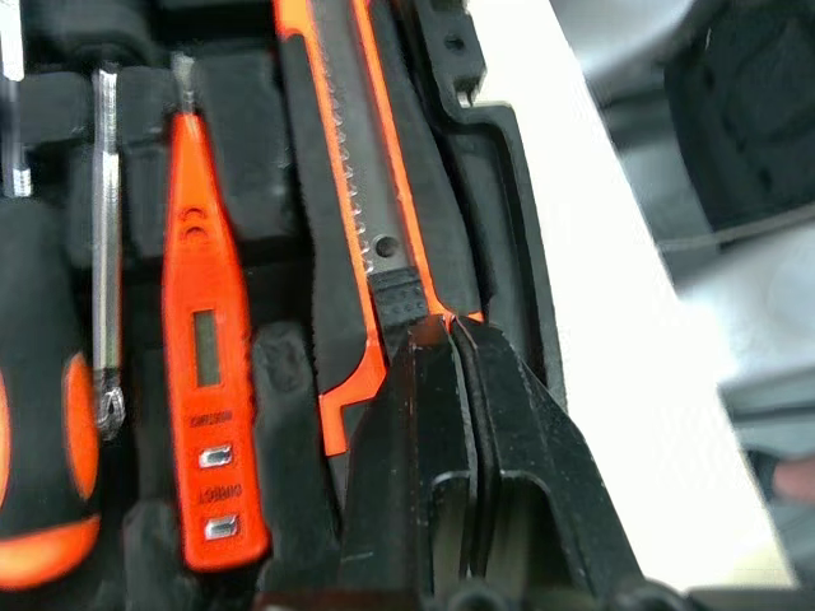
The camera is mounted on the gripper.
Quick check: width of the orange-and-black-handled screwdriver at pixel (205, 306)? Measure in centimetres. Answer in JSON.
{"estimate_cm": 1.7}
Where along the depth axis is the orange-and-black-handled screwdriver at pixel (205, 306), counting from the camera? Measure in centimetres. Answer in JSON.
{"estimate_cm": 10.6}
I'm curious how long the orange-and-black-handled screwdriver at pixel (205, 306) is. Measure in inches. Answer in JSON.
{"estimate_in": 4.6}
